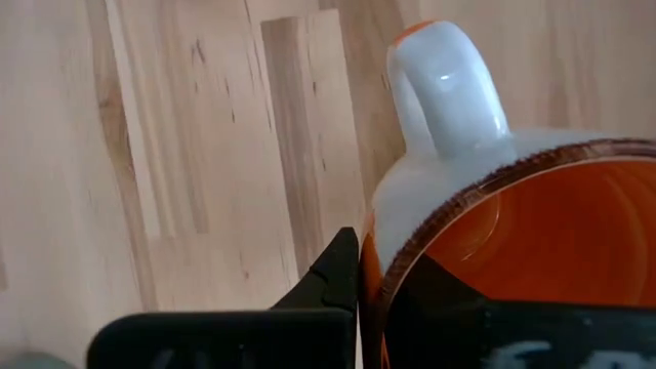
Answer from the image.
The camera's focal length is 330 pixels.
How distant is the white handle at (446,93) from pixel (347,149)?
Answer: 11.3 centimetres
Pixel (615,119) or the white handle at (446,93): which one is farther away from the camera?
Answer: Pixel (615,119)
the camera and pixel (350,185) less than 35 centimetres apart? Return a boolean.
Answer: True
Camera-to-pixel (214,296) range?
Answer: 19.7 centimetres
Please report the distance between the lens and pixel (347,149).
Answer: 18.7 centimetres
